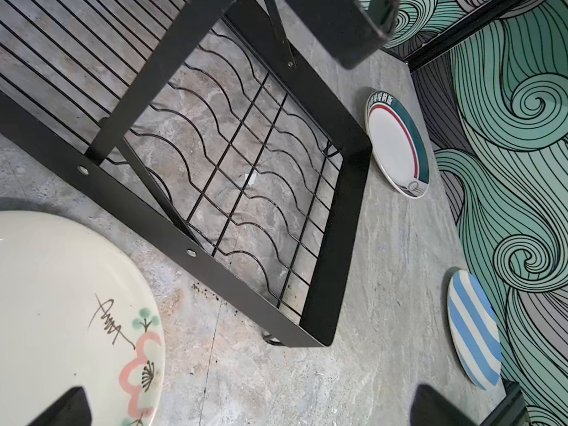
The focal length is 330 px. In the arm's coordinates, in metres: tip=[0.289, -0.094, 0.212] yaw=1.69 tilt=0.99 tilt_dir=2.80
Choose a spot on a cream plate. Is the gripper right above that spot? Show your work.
Cream plate: pixel (1, 308)
Going straight down, the gripper lands at: (93, 373)
Error right in the picture ≈ -0.065 m
Error up in the picture ≈ 0.039 m
Picture right, in the arm's axes = (cos(yaw), sin(yaw)) = (cos(1.69), sin(1.69)) = (-0.119, 0.993)
Picture up, in the arm's axes = (-sin(yaw), cos(yaw)) = (-0.993, -0.119)
Move = error right × picture right + error up × picture up = -0.065 × (-0.119, 0.993) + 0.039 × (-0.993, -0.119) = (-0.031, -0.069) m
Target = tip + move = (0.289, -0.094) + (-0.031, -0.069) = (0.258, -0.163) m
Distance to move = √((-0.031)² + (-0.069)²) = 0.076 m
Lined up (within 0.02 m)? 0.076 ≥ 0.02, so no
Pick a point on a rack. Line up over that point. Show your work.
Rack: pixel (83, 21)
Going straight down, the gripper lands at: (93, 373)
Error right in the picture ≈ -0.056 m
Error up in the picture ≈ 0.284 m
Picture right, in the arm's axes = (cos(yaw), sin(yaw)) = (cos(1.69), sin(1.69)) = (-0.119, 0.993)
Picture up, in the arm's axes = (-sin(yaw), cos(yaw)) = (-0.993, -0.119)
Move = error right × picture right + error up × picture up = -0.056 × (-0.119, 0.993) + 0.284 × (-0.993, -0.119) = (-0.275, -0.089) m
Target = tip + move = (0.289, -0.094) + (-0.275, -0.089) = (0.014, -0.183) m
Distance to move = √((-0.275)² + (-0.089)²) = 0.289 m
Lined up already (within 0.02 m)? 0.289 ≥ 0.02, so no
